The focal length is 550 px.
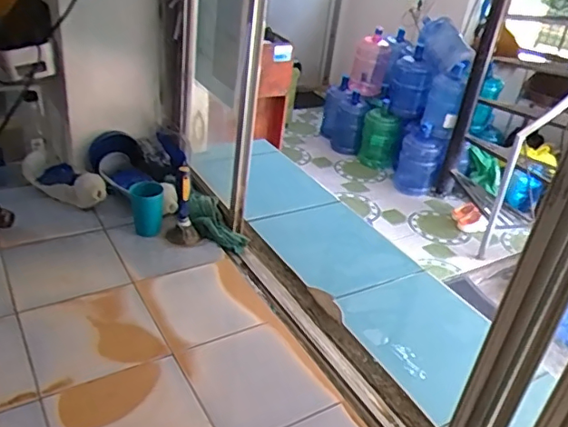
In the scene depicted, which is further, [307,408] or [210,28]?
[210,28]

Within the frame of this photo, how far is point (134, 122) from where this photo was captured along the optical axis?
1284 millimetres

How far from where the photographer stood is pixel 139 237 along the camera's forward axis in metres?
1.14

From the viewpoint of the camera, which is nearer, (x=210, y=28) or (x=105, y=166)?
(x=210, y=28)

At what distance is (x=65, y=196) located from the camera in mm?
1184

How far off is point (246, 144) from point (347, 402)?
0.50 metres

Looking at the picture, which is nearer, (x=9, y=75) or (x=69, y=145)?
(x=9, y=75)

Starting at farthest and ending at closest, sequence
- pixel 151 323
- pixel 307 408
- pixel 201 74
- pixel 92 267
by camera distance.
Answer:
pixel 201 74 > pixel 92 267 > pixel 151 323 > pixel 307 408

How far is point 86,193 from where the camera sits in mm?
1172

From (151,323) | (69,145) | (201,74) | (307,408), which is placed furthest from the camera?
(69,145)

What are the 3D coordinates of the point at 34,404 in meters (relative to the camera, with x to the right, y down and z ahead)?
(-0.350, 0.267, 0.763)

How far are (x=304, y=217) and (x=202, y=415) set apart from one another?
0.57 metres

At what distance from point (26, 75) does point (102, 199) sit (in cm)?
30.0

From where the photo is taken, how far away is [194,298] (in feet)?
3.29

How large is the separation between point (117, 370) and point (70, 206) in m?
0.47

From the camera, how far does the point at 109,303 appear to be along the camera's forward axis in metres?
0.94

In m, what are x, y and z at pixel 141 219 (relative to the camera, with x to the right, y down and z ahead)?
(-0.290, 0.012, 1.107)

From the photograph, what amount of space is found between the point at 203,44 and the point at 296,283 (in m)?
0.52

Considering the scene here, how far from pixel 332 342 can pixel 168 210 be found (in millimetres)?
460

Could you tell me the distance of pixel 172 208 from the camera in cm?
116.4

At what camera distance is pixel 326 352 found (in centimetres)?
93.0

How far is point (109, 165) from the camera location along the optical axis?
1271 mm

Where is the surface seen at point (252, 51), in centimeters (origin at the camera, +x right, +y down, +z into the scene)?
(-5.4, -28.2, 94.8)
